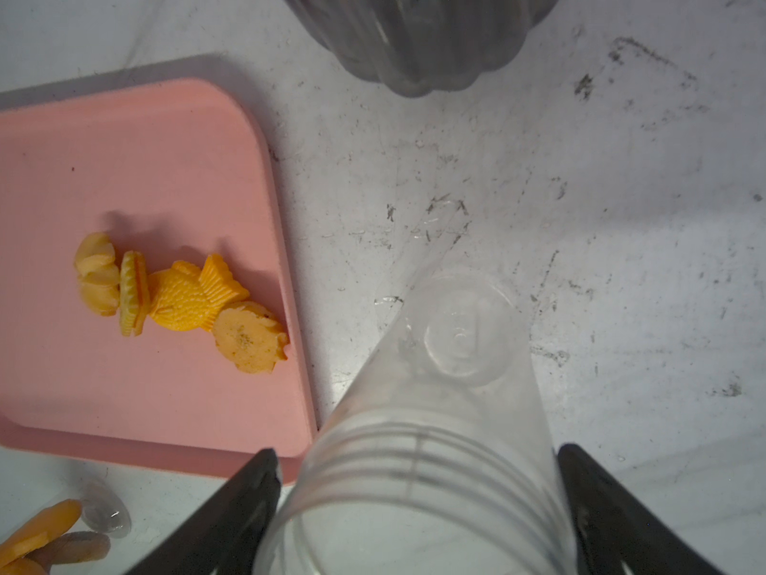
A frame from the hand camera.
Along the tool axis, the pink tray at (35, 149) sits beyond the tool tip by 5.4 inches.
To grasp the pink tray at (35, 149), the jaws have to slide left.
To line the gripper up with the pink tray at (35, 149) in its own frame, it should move 8.9 inches to the left and 2.7 inches up.
